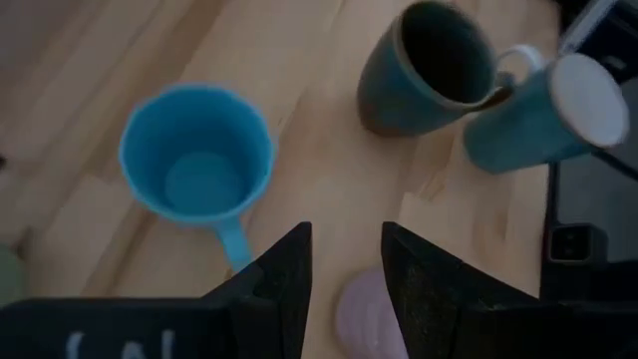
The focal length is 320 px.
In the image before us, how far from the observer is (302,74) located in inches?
13.45

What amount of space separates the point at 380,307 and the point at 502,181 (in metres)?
0.226

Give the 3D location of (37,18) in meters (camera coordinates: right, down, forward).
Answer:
(-0.240, -0.139, 0.271)

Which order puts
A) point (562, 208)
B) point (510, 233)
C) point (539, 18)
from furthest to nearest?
point (539, 18)
point (562, 208)
point (510, 233)

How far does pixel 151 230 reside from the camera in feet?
0.849

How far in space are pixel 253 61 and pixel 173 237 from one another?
0.187 metres

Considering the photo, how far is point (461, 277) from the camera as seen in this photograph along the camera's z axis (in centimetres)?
6.7

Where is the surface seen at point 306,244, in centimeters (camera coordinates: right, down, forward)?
(-0.4, 1.7, 9.0)

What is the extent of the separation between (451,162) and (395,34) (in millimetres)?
183

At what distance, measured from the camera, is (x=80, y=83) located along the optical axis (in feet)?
0.881

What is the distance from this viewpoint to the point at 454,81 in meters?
0.311

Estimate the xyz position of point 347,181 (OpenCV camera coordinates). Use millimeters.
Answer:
(27, -1, 327)

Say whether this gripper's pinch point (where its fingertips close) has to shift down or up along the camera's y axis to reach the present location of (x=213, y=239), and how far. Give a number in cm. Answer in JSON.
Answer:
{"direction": "down", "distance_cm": 2.9}

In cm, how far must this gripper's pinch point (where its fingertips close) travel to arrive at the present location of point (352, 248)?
20.7

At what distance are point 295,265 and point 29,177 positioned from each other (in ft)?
0.894

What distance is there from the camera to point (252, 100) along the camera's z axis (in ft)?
1.035

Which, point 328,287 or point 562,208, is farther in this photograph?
point 562,208

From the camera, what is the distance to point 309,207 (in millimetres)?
307

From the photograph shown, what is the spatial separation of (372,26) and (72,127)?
0.329m

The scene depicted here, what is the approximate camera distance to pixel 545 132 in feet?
0.975

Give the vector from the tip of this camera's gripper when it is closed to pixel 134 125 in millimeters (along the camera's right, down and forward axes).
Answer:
(-118, -52, 76)

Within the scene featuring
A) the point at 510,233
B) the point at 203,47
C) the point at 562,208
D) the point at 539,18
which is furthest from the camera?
the point at 539,18

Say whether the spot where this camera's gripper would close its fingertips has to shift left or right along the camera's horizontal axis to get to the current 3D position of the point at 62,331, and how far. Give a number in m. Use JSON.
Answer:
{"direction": "left", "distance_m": 0.038}

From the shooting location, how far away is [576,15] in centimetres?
50.3

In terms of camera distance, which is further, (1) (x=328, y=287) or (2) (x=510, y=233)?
(2) (x=510, y=233)

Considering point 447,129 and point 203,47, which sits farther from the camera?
point 447,129

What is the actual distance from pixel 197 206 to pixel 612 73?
731mm
